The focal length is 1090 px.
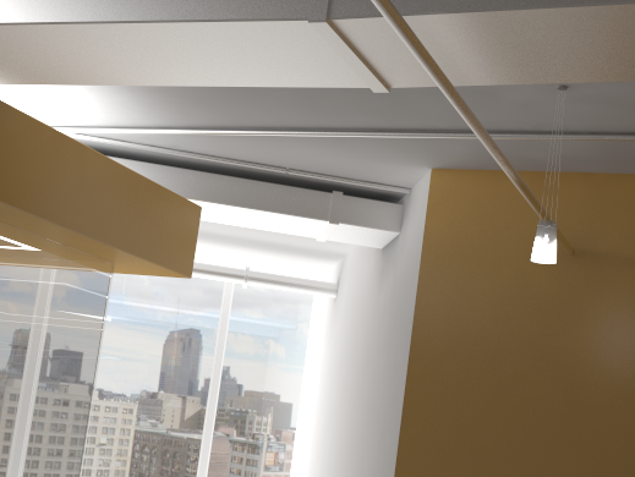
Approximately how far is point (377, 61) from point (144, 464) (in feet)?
39.9

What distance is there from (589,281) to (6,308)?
4819 millimetres

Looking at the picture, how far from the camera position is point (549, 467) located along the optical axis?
8.96m

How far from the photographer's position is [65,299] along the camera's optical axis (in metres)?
9.40

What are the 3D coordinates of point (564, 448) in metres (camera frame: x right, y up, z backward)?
(2.08, -1.76, -8.95)

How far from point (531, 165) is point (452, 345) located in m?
1.72

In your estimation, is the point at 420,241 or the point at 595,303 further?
the point at 420,241

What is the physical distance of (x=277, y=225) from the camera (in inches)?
454

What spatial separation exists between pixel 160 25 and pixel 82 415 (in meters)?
4.70

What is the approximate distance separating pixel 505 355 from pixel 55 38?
474 centimetres

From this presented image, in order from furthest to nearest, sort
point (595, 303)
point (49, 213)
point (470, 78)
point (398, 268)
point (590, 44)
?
point (398, 268) → point (595, 303) → point (49, 213) → point (470, 78) → point (590, 44)

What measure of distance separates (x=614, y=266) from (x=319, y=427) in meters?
6.60

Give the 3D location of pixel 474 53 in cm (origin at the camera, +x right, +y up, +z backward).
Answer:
(84, 99, -585)

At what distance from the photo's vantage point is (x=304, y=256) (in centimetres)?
1541

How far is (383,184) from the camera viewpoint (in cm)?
1078

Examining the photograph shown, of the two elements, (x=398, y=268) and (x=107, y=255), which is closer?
(x=107, y=255)

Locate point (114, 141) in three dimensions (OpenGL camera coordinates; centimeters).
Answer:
(-193, 92, -1051)

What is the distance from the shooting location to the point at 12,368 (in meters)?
8.80

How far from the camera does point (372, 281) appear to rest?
12.3 metres

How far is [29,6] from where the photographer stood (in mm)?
6417

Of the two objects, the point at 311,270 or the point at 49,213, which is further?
the point at 311,270

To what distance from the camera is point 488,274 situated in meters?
9.55

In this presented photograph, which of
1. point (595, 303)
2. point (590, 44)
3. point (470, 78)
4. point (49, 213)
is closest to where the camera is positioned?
point (590, 44)
